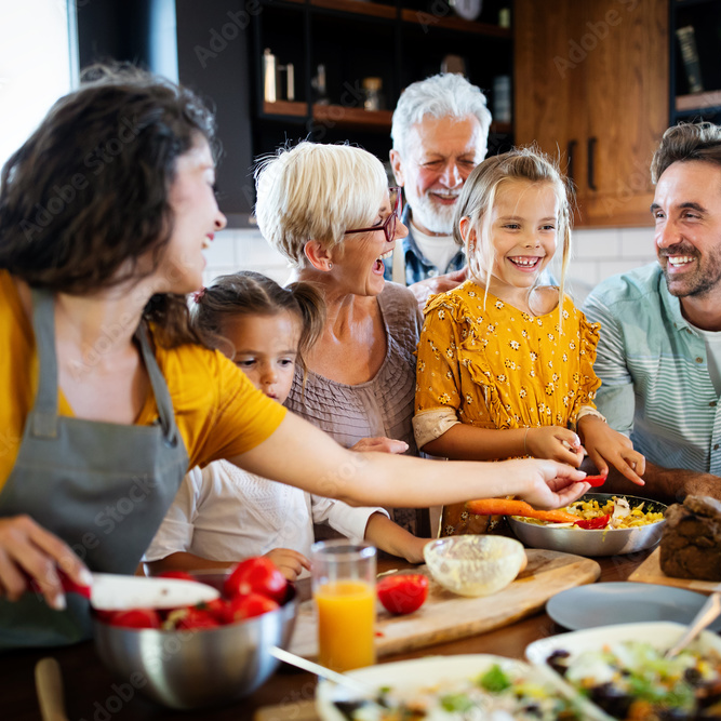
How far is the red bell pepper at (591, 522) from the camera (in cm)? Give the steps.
Edges: (575, 523), (610, 516)
Actual size ≈ 7.1 cm
Size in the image = √((610 − 575)² + (523 − 516)²) = 36 px
Focal length ≈ 860 px
Depth = focal length × actual size ÷ size in the image = 860 × 7.1 ÷ 36 = 169.6 cm
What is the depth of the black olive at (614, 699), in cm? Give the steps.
Edges: (590, 690), (628, 713)
Actual size ≈ 5.1 cm
Size in the image = √((628 − 590)² + (713 − 690)²) = 44 px
Depth = focal length × actual size ÷ size in the image = 860 × 5.1 ÷ 44 = 99.7 cm
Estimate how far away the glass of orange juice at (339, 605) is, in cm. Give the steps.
Edges: (343, 539), (342, 671)
Actual size ≈ 17.8 cm
Size in the image = √((343 − 342)² + (671 − 539)²) = 132 px
Depth = focal length × actual size ÷ size in the image = 860 × 17.8 ÷ 132 = 116.0 cm
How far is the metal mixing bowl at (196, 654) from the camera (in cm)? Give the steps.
Edges: (96, 649), (295, 621)
Actual size ≈ 23.8 cm
Size in the image = √((295 − 96)² + (649 − 621)²) = 201 px
Depth = focal length × actual size ÷ size in the image = 860 × 23.8 ÷ 201 = 101.8 cm
